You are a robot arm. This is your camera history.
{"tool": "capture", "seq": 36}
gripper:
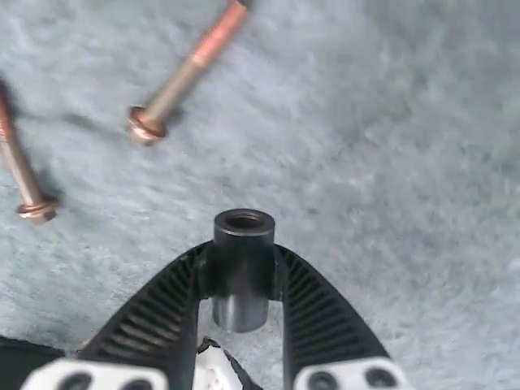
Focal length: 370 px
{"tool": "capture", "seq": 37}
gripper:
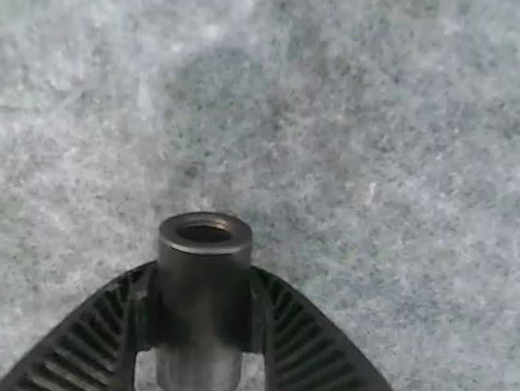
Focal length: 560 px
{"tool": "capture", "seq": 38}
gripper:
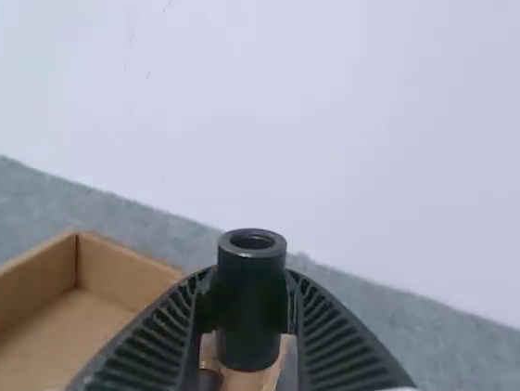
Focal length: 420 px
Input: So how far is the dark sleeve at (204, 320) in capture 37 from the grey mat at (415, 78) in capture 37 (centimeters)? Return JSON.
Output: {"answer_cm": 6.7}
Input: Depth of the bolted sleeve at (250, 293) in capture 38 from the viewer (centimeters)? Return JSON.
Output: {"answer_cm": 11.0}
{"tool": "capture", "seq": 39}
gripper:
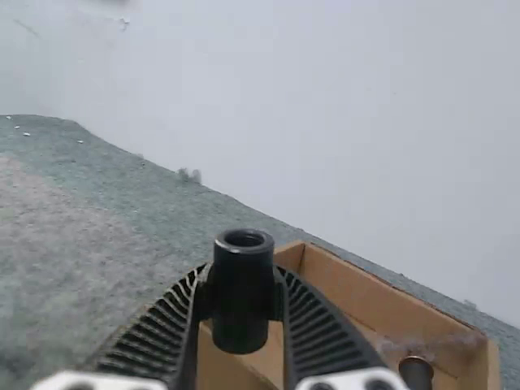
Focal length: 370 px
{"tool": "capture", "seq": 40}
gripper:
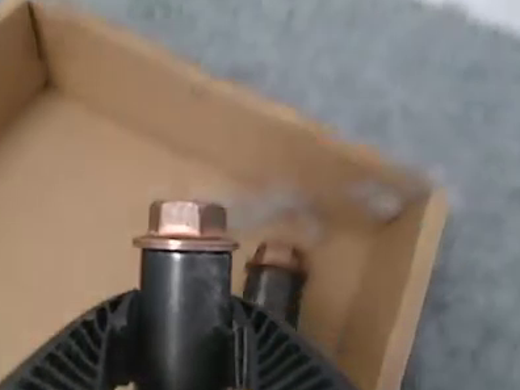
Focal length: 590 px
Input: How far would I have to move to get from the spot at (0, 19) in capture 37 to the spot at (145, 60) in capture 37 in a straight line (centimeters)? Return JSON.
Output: {"answer_cm": 3.1}
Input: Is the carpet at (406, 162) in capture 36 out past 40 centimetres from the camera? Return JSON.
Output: {"answer": false}
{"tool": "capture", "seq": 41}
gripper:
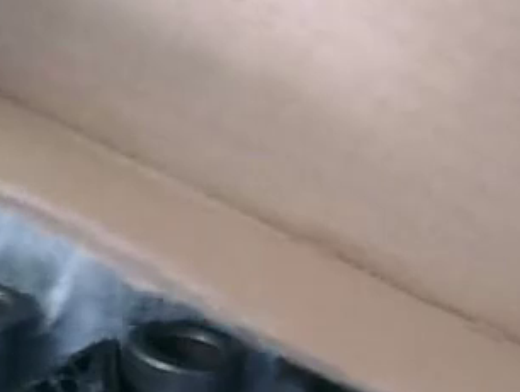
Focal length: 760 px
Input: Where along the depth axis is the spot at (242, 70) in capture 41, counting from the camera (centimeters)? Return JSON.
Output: {"answer_cm": 11.8}
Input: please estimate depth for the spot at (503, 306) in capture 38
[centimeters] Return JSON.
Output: {"answer_cm": 39.2}
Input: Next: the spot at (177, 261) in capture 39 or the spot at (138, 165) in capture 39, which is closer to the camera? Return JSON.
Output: {"answer": "spot at (177, 261) in capture 39"}
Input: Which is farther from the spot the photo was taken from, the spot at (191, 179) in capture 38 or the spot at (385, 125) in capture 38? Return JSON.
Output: {"answer": "spot at (191, 179) in capture 38"}
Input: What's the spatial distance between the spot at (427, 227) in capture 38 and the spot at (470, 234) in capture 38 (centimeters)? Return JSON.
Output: {"answer_cm": 3.8}
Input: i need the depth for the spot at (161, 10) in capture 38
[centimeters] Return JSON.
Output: {"answer_cm": 36.5}
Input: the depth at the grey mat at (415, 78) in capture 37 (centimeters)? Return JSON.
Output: {"answer_cm": 11.9}
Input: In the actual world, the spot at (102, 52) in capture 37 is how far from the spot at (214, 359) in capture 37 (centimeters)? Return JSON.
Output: {"answer_cm": 6.7}
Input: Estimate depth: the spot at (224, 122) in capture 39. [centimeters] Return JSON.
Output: {"answer_cm": 51.4}
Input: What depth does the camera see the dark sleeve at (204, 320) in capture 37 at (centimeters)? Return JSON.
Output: {"answer_cm": 10.9}
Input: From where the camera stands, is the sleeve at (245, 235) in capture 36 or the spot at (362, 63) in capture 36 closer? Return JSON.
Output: {"answer": "sleeve at (245, 235) in capture 36"}
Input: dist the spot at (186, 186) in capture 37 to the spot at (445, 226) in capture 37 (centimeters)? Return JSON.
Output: {"answer_cm": 6.0}
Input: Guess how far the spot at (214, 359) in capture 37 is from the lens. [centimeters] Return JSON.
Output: {"answer_cm": 11.4}
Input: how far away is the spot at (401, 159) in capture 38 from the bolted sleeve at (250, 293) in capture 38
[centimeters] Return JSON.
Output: {"answer_cm": 29.0}
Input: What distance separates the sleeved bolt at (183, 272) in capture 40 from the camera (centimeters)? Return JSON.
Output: {"answer_cm": 11.3}
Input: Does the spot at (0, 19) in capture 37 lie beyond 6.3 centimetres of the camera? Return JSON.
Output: {"answer": true}
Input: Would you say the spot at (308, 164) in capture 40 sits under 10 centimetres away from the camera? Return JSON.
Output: {"answer": false}
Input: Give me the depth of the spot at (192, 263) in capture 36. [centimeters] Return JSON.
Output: {"answer_cm": 11.1}
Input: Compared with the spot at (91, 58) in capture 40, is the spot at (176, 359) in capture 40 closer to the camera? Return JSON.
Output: {"answer": true}
